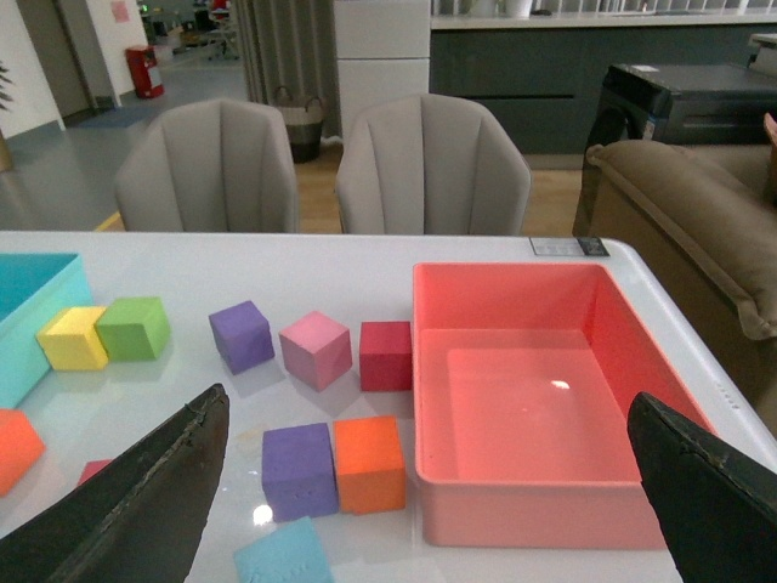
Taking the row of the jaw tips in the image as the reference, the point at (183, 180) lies above it.
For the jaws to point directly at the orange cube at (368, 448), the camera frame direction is down.
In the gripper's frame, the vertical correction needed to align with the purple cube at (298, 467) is 267 millimetres down.
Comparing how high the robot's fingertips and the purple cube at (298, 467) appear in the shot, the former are higher.
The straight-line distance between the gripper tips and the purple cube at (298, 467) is 352 millimetres.
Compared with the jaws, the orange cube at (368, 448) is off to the left.
